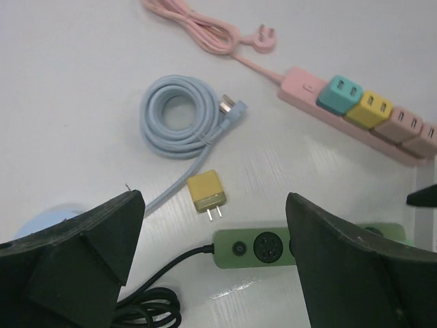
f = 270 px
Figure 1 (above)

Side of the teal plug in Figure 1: right.
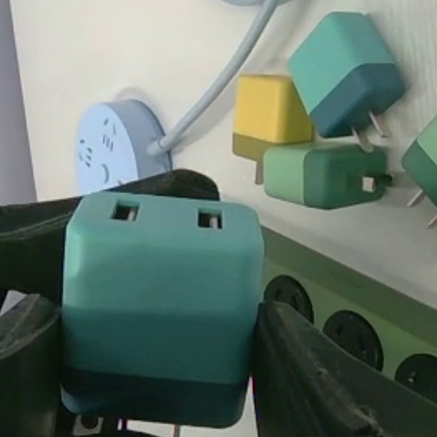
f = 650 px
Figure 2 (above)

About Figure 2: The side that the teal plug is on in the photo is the right.
